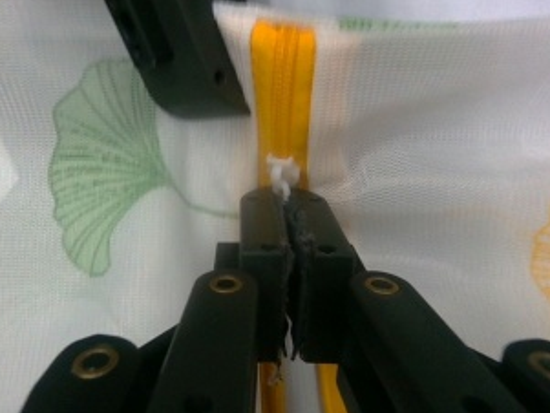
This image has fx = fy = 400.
Taking depth into account, what's the distance between point (134,83) and point (194,178)? (Unit: cm) Round it. Spell it out.
Answer: Four centimetres.
Could you work out the distance between point (503,275) and point (424,222)? (Unit: cm) Round it. Spell it out.
Answer: Two centimetres.
Please report the distance between the lens and point (134,203). (Unit: cm) Round it. Spell it out.
Answer: Ten centimetres.
I'm wondering how far point (134,203) is from point (430,227). (Unit: cm) Round it. Spell it out.
Answer: Seven centimetres.
Along the viewing direction, how far away is point (430,227)? (Unit: cm) Round it. Spell it out.
Answer: Ten centimetres.
Where along the depth axis is point (406,229), counting from the camera? (Unit: cm) Round it. Spell it out.
Answer: Ten centimetres.
I'm checking: point (194,178) further than 6 centimetres from the camera? (Y/N)
Answer: Y.
